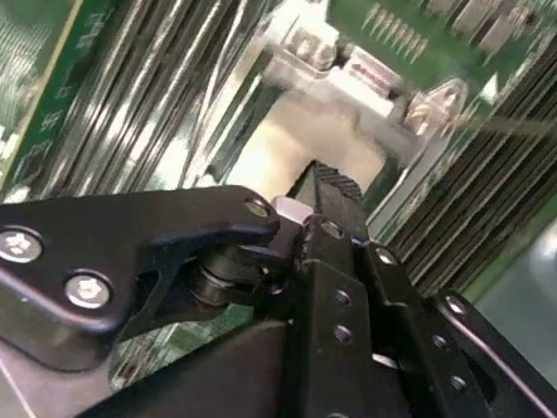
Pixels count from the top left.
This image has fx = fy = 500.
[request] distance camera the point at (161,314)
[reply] It's roughly 107 millimeters from the lens.
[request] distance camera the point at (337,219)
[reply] It's roughly 138 millimeters from the lens.
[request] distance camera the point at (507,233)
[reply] It's roughly 187 millimeters from the lens.
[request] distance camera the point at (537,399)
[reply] It's roughly 99 millimeters from the lens.
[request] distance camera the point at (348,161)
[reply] It's roughly 171 millimeters from the lens.
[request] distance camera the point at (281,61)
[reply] It's roughly 160 millimeters from the lens.
